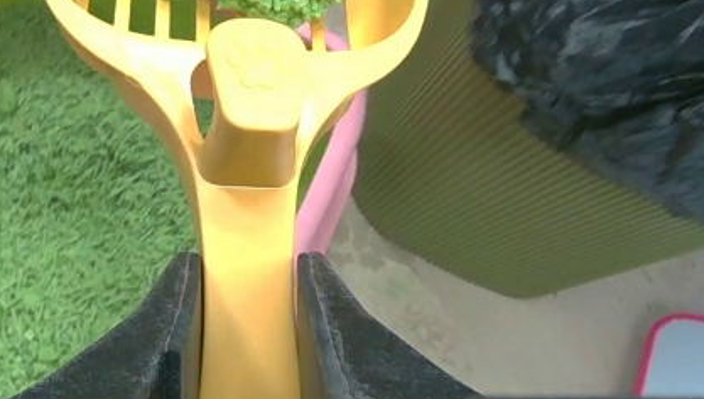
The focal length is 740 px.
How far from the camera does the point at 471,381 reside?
532 millimetres

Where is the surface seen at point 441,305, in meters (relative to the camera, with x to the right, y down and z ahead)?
(0.062, 0.076, 0.545)

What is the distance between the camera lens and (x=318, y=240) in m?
0.38

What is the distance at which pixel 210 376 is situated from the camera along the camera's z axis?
0.08 metres

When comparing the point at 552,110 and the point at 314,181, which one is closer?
the point at 552,110

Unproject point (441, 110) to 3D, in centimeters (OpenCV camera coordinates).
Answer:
(5.0, -5.1, 43.3)

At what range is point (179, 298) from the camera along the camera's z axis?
0.11 meters

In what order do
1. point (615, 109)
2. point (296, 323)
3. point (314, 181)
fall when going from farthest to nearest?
point (314, 181), point (615, 109), point (296, 323)

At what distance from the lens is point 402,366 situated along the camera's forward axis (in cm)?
8.7

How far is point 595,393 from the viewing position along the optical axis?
0.60 m

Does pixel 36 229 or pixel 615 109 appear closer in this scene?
pixel 615 109

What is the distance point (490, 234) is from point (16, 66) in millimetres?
319

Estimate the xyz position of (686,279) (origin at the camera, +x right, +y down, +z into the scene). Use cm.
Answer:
(28.1, 6.8, 66.2)

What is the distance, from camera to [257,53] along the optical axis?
138 mm

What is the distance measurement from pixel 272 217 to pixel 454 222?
1.171 ft

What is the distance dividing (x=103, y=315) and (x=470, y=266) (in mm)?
260

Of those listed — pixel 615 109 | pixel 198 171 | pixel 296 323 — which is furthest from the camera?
pixel 615 109

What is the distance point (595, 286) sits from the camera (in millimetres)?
614

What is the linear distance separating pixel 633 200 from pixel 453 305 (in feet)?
0.59

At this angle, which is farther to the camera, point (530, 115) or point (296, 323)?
point (530, 115)

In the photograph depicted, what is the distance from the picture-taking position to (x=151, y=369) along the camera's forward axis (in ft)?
0.27

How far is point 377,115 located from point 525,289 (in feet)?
0.56

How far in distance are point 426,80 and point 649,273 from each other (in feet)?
1.01
